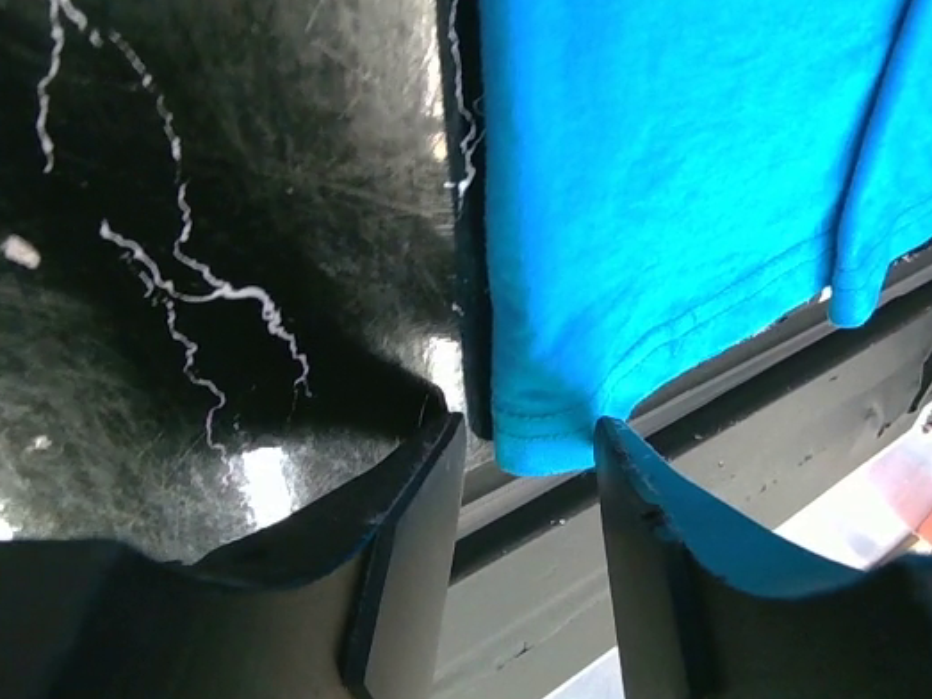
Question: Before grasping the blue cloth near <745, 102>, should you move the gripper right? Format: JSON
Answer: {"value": true}

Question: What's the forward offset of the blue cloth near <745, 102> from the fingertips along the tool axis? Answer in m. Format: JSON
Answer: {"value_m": 0.049}

